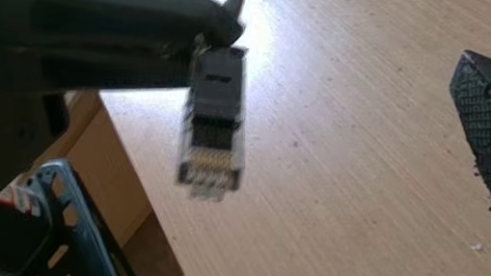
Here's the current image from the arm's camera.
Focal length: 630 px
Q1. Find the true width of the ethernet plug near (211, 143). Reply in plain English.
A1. A grasp on the ethernet plug near (211, 143) requires a jaw opening of about 0.011 m.

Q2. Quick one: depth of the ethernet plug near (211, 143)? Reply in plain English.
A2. The ethernet plug near (211, 143) has a depth from the camera of 0.122 m.

